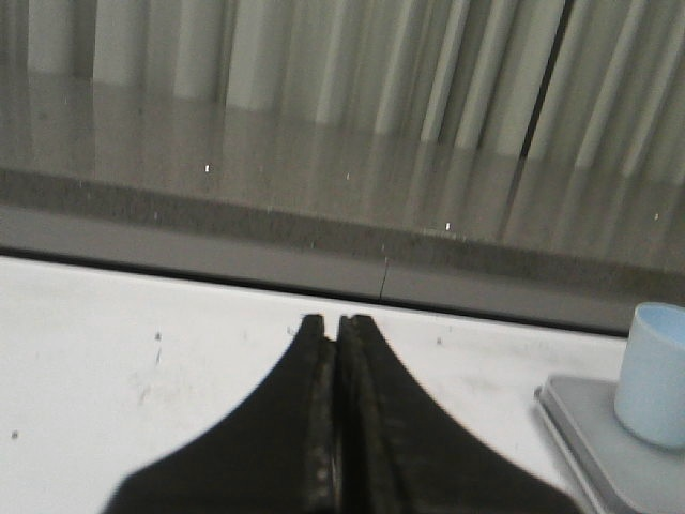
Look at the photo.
Operator: Looking at this photo, what's the depth of point column 634, row 494 in centimetres?
Robot: 34.3
Operator: If you stretched a string from point column 337, row 277 straight to point column 634, row 494, how long would it be in centimetres?
Robot: 34.5
Operator: How far apart are point column 57, row 21 and point column 92, row 375 in real space, point to point in centimetres?
Robot: 91.0
Operator: Work out how far point column 376, row 475 is from point column 183, row 453. Measure in centimetres.
Robot: 2.4
